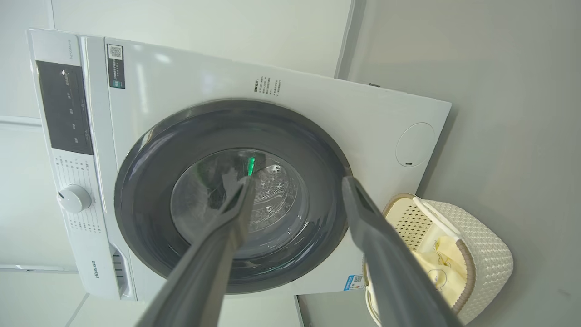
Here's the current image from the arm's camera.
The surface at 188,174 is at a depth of 0.45 meters.
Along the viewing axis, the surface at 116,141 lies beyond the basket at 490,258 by 0.05 meters.
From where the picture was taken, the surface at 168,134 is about 0.36 meters away.
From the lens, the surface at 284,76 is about 0.40 meters away.
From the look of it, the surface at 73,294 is 1.18 meters from the camera.
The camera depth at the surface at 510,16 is 0.41 meters.
